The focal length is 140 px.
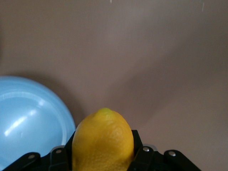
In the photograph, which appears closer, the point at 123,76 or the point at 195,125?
the point at 123,76

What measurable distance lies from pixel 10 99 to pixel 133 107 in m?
0.202

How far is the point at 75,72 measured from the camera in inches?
9.21

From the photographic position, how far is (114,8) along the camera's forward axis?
22.5 cm

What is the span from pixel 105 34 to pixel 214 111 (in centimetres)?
24.8

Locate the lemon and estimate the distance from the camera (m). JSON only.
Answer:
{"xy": [103, 140], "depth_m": 0.112}

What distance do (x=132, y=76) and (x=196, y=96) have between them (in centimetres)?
12.8

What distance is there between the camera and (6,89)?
0.212m

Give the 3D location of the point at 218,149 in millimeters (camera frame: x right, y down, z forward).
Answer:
(206, 126, 271)

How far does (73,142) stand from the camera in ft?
0.411

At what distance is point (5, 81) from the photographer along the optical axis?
0.684 ft

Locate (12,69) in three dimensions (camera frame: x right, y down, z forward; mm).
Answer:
(-168, -26, 225)

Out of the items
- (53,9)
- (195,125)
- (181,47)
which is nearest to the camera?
(53,9)

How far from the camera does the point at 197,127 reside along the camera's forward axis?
262 millimetres

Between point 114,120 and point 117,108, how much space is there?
12.2cm

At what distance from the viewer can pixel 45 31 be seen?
0.222 m

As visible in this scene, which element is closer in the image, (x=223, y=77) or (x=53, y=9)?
(x=53, y=9)

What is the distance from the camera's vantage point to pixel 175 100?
0.252m
